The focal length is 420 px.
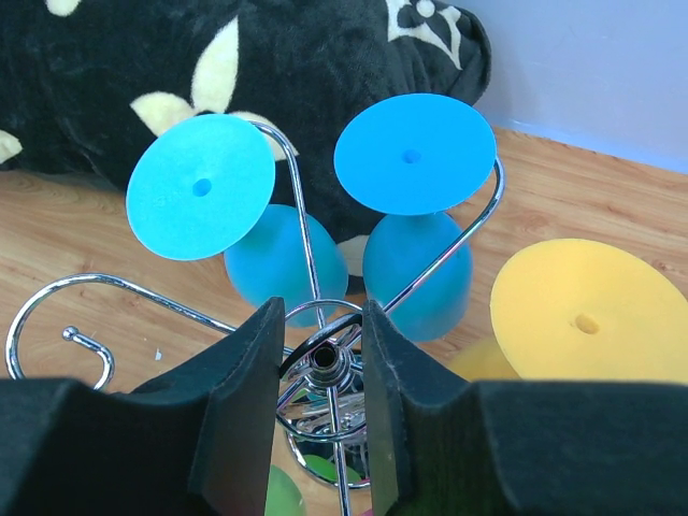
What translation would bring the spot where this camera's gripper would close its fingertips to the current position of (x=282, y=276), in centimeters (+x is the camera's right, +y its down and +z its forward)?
(-3.0, -0.6, 11.4)

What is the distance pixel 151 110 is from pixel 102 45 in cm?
8.1

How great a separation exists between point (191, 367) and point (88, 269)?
56.8 cm

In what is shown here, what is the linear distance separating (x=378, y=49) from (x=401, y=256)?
0.738ft

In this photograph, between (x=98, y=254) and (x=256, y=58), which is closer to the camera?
(x=256, y=58)

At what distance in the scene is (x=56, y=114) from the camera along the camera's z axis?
0.442m

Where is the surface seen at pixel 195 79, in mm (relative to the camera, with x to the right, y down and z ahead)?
(-131, -158, 373)

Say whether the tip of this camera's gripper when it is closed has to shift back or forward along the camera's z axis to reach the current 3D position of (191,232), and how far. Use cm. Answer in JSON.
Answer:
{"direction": "forward", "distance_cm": 3.8}

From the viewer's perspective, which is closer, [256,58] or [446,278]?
[446,278]

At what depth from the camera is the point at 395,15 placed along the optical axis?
406 millimetres

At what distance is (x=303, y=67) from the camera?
36.2 centimetres

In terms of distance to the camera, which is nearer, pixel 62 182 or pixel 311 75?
pixel 311 75

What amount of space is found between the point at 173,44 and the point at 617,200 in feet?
1.864

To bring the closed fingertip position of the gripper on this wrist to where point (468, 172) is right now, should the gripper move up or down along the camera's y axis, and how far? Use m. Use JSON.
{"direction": "up", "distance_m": 0.057}

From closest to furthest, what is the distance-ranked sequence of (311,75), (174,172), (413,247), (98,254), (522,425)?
(522,425) → (174,172) → (413,247) → (311,75) → (98,254)

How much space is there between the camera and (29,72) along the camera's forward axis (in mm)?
426

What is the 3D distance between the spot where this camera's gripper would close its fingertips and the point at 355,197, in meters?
0.062

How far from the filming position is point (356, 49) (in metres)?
0.371

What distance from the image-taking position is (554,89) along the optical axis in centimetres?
55.0

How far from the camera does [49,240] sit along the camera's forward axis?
583 mm

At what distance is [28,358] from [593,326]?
608 millimetres

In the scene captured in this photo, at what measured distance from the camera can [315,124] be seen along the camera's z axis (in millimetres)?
358

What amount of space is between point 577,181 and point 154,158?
1.846ft

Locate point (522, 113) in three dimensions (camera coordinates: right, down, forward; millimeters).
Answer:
(262, -204, 599)

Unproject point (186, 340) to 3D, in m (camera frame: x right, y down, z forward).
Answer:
(-0.189, 0.104, 0.509)

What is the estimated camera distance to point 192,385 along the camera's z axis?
0.249 feet

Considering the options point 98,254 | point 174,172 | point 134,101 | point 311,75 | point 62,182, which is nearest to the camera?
point 174,172
